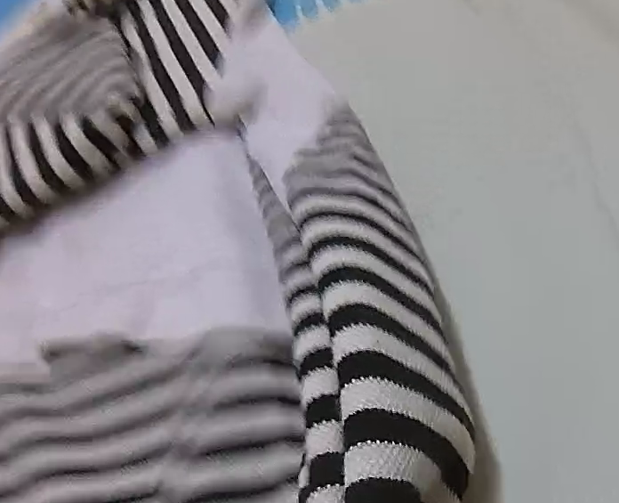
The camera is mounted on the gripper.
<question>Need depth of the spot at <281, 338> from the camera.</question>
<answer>About 240 millimeters from the camera.</answer>
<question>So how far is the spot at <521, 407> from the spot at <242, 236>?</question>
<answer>About 137 millimeters.</answer>
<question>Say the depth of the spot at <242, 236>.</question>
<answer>282 millimeters from the camera.</answer>
